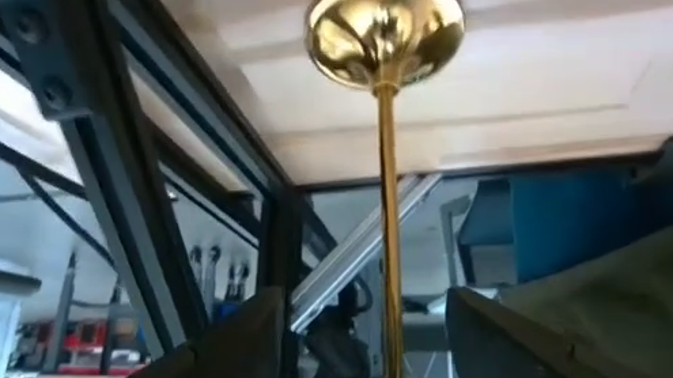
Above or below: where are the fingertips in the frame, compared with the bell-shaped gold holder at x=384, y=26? below
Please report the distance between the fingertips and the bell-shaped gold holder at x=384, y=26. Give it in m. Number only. 0.124
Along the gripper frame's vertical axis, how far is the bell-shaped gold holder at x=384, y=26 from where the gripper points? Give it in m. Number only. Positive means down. -0.074
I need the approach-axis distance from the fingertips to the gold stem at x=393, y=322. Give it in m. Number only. 0.031
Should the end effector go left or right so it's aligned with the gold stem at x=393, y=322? right
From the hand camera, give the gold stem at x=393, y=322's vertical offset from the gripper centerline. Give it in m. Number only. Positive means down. +0.023
